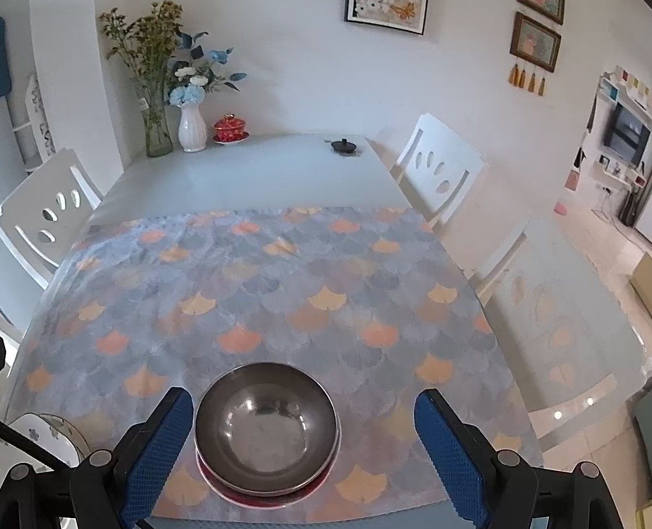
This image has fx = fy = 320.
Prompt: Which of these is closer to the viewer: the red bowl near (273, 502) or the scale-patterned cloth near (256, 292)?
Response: the red bowl

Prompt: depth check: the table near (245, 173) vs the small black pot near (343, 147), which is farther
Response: the small black pot

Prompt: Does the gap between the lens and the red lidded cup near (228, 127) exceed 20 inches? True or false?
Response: true

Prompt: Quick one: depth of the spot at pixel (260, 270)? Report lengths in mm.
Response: 509 millimetres

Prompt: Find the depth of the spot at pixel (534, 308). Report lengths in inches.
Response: 18.1 inches

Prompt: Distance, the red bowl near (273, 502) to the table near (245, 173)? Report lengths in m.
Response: 0.749 metres

